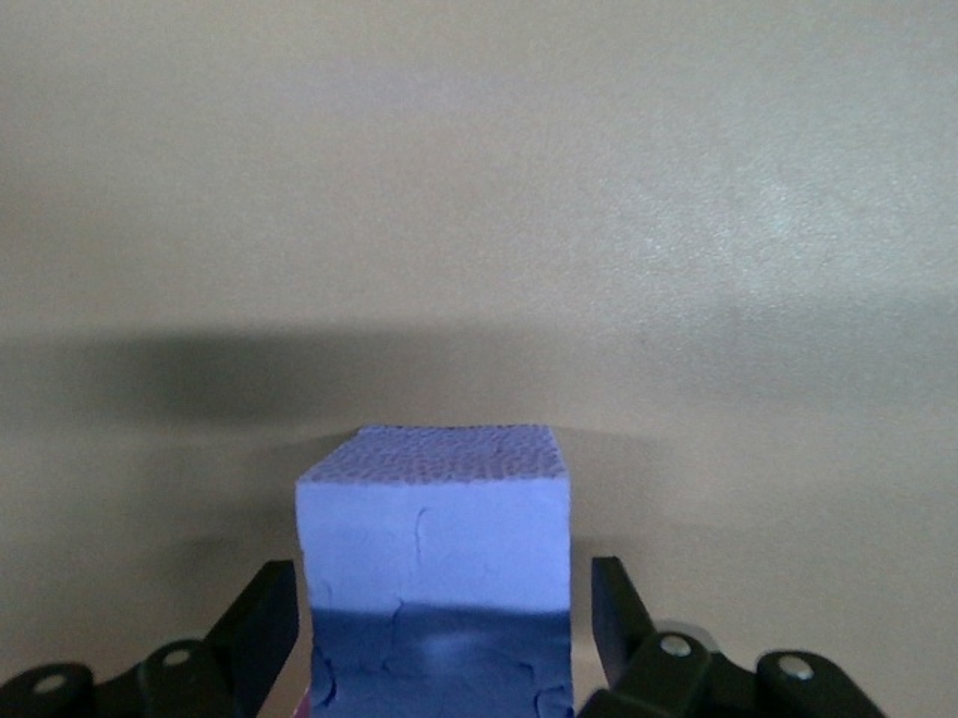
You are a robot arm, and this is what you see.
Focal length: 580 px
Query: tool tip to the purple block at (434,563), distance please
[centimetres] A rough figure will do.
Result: Approximately 5 centimeters.
